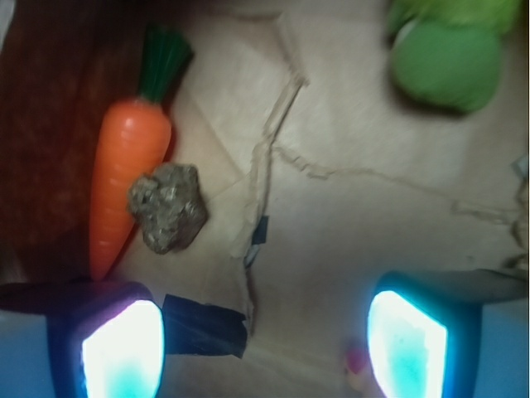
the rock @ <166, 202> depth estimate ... 11.5 cm
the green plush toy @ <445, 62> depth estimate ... 8.2 cm
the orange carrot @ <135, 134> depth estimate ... 11.6 cm
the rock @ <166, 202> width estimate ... 3.1 cm
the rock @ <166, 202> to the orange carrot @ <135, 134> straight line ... 3.3 cm
